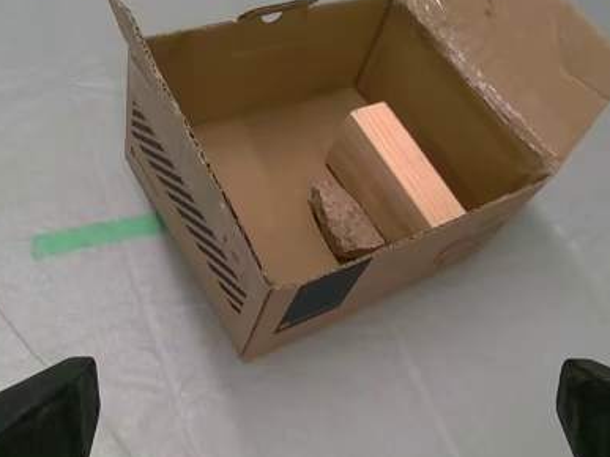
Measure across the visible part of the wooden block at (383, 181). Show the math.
Physical span ≈ 6.0 cm
Opposite edges: (358, 200), (422, 152)
Span in the image = sqrt((422 - 358)^2 + (200 - 152)^2) = 80 px
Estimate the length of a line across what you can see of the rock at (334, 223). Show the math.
Physical span ≈ 3.6 cm
Opposite edges: (321, 233), (360, 206)
Span in the image = sqrt((360 - 321)^2 + (233 - 206)^2) = 47 px
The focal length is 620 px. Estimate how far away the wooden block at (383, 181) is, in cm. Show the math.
Distance = focal length * physical span / span in the image = 620 * 6.0 / 80 = 46.5 cm
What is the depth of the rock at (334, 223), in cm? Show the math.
Distance = focal length * physical span / span in the image = 620 * 3.6 / 47 = 47.5 cm
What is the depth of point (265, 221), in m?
0.474
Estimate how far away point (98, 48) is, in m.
0.534
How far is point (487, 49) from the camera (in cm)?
44.4
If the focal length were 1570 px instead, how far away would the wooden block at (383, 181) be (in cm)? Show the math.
Distance = focal length * physical span / span in the image = 1570 * 6.0 / 80 = 117.8 cm
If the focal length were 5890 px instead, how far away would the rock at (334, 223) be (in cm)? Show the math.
Distance = focal length * physical span / span in the image = 5890 * 3.6 / 47 = 451.1 cm
